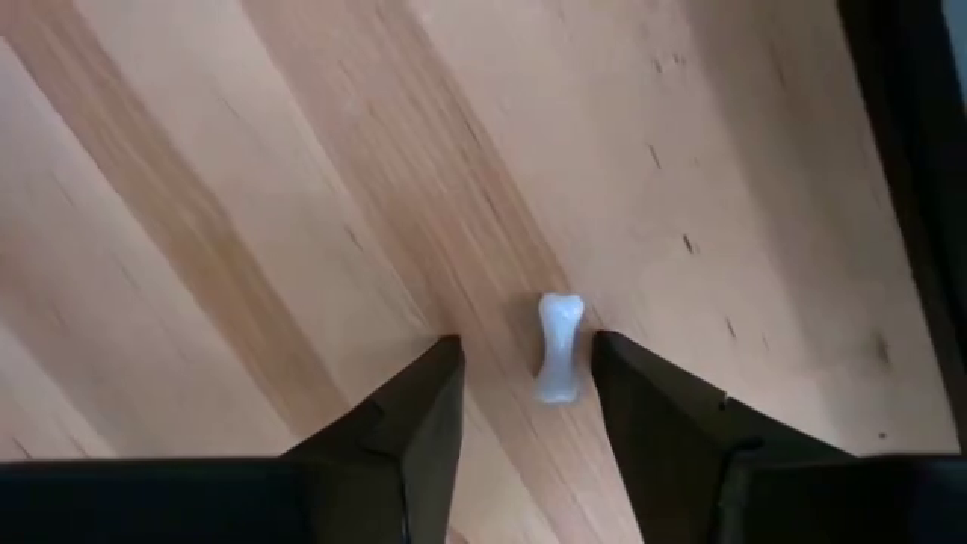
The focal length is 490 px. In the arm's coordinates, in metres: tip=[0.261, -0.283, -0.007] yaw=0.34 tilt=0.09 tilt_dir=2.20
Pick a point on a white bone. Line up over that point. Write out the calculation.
White bone: at (562, 307)
Where the gripper would land: (539, 349)
Gap right in the image ≈ 0.004 m
Gap up in the image ≈ 0.010 m
Image right, in the arm's axes = (cos(yaw), sin(yaw)) = (cos(0.34), sin(0.34)) = (0.943, 0.333)
Image up, in the arm's axes = (-sin(yaw), cos(yaw)) = (-0.333, 0.943)
Move = gap right · image right + gap up · image up = 0.004 · (0.943, 0.333) + 0.010 · (-0.333, 0.943) = (0.000, 0.011) m
New position = tip + move = (0.261, -0.283) + (0.000, 0.011) = (0.261, -0.272) m
Distance to move = √(0.000² + 0.011²) = 0.011 m
Already lined up (within 0.02 m)? 0.011 < 0.02, so yes
